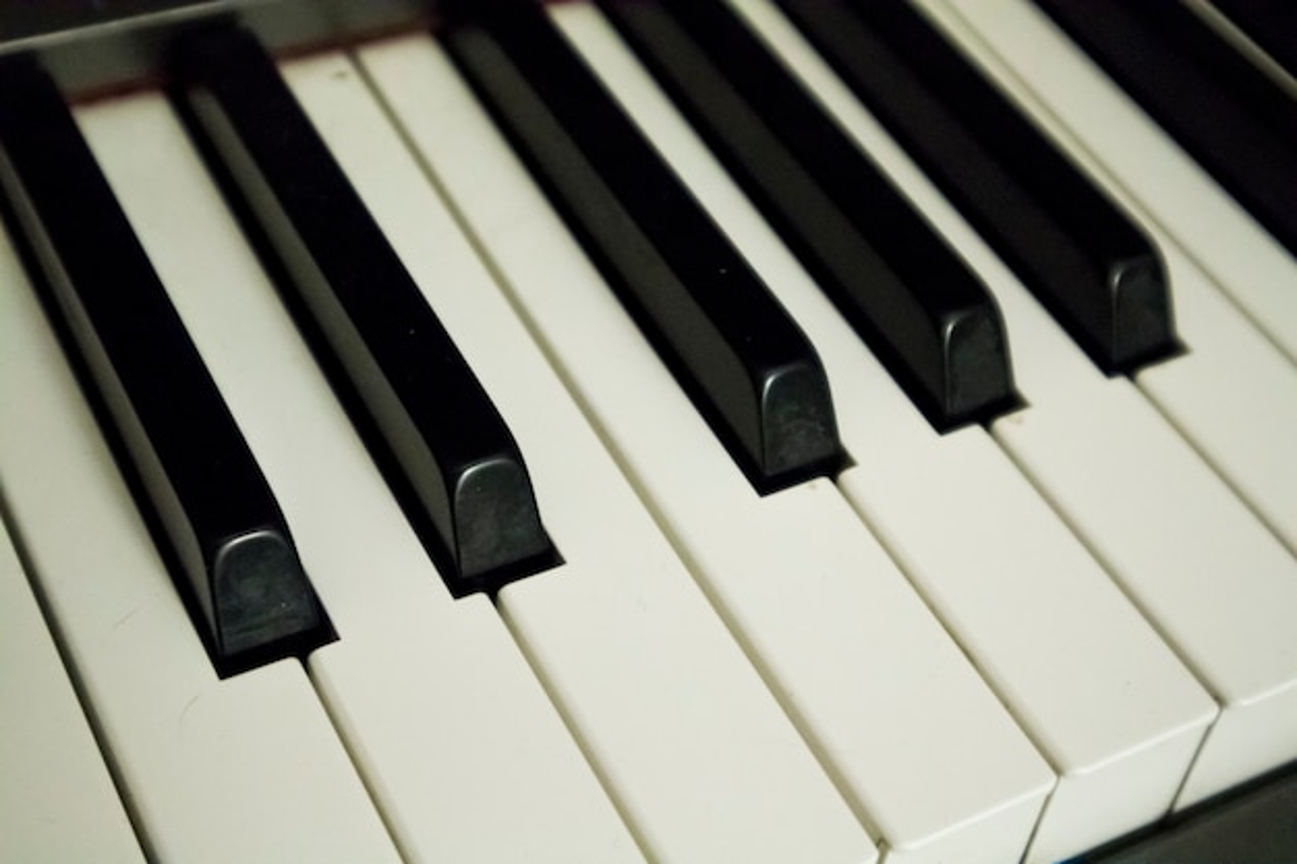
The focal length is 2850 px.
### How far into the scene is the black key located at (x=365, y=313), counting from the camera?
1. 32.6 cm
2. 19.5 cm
1. 32.6 cm

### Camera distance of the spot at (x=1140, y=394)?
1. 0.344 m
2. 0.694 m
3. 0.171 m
1. 0.344 m

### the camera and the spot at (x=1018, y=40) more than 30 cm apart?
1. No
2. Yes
2. Yes

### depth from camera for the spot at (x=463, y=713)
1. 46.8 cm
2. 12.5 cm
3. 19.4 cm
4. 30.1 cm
4. 30.1 cm

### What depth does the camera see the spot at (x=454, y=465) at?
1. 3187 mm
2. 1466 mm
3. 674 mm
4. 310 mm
4. 310 mm

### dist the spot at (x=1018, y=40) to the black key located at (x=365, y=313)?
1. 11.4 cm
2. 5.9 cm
1. 11.4 cm

